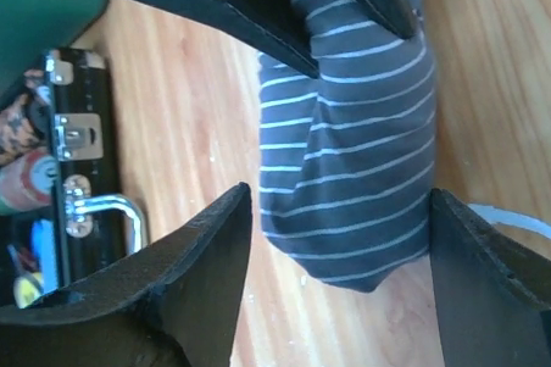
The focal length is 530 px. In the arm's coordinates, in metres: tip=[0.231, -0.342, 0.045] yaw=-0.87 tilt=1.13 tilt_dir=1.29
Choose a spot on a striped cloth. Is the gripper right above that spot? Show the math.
Striped cloth: pixel (345, 121)
Where the gripper would land: (340, 197)
Offset right in the picture ~ 0.012 m
Offset up in the picture ~ 0.022 m
Picture right, in the arm's axes = (cos(yaw), sin(yaw)) = (cos(-0.87), sin(-0.87)) = (0.645, -0.764)
Picture up, in the arm's axes = (-sin(yaw), cos(yaw)) = (0.764, 0.645)
Move = offset right * picture right + offset up * picture up = 0.012 * (0.645, -0.764) + 0.022 * (0.764, 0.645) = (0.025, 0.005) m
Target = tip + move = (0.231, -0.342) + (0.025, 0.005) = (0.256, -0.337) m
Distance to move = sqrt(0.025**2 + 0.005**2) = 0.025 m
Lined up (within 0.02 m)? 0.025 >= 0.02, so no
